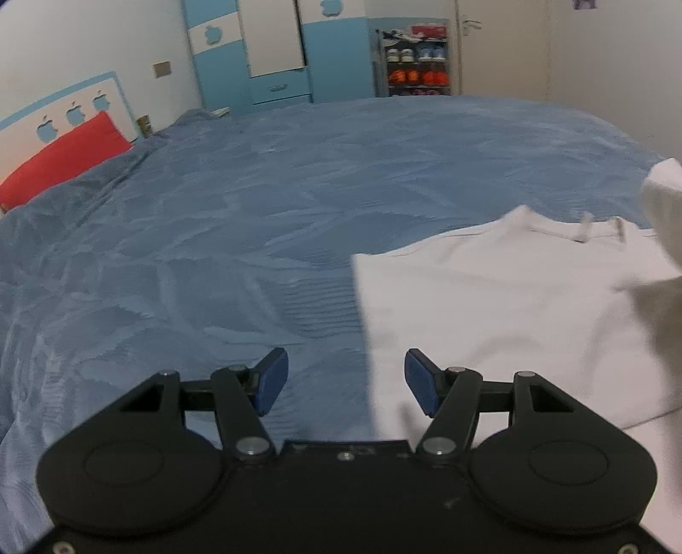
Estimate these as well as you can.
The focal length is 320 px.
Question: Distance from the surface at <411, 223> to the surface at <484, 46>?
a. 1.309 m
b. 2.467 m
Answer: b.

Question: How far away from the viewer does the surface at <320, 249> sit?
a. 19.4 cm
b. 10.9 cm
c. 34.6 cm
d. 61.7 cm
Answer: c.

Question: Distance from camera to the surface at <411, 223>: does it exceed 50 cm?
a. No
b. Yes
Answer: a.

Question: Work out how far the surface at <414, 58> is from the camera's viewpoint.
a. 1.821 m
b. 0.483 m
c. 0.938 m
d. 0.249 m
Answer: a.

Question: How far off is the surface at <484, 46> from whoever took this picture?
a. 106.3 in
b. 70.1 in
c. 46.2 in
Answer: b.

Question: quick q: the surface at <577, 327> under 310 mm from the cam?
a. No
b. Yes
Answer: b.

